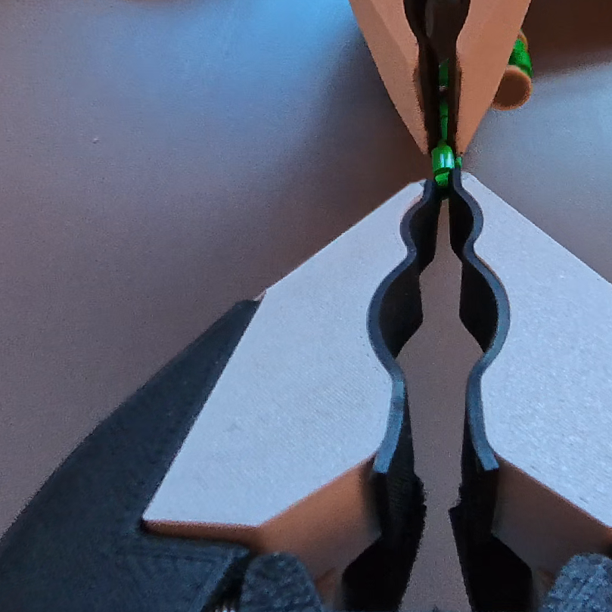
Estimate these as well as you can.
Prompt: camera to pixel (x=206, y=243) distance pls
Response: 19 cm.

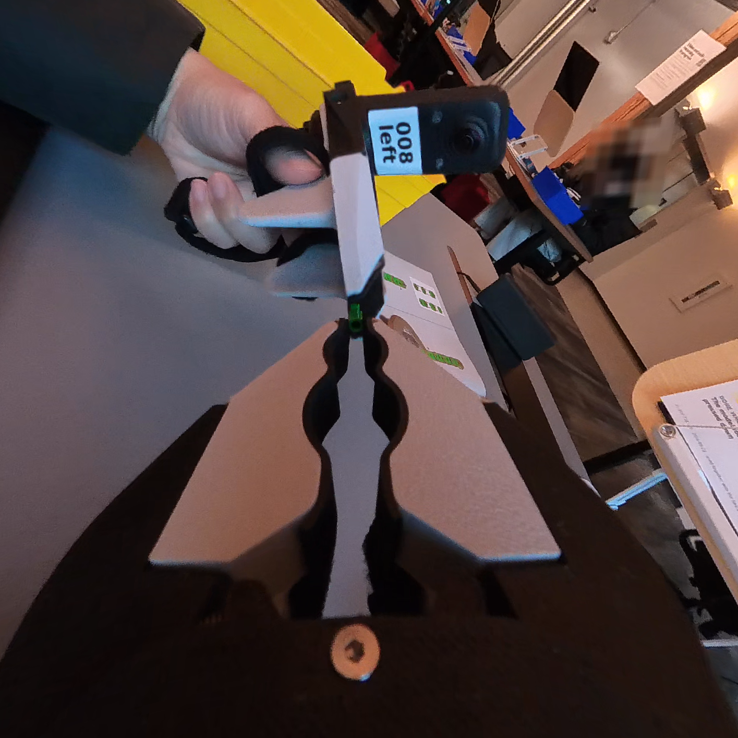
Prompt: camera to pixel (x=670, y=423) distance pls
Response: 41 cm.

